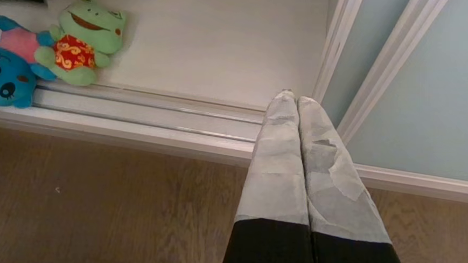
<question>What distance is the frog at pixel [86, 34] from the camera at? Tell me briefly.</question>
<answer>The frog at pixel [86, 34] lies at roughly 0.709m from the camera.</answer>
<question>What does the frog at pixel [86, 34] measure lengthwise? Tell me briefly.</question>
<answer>The longest measurement of the frog at pixel [86, 34] is around 0.174m.</answer>
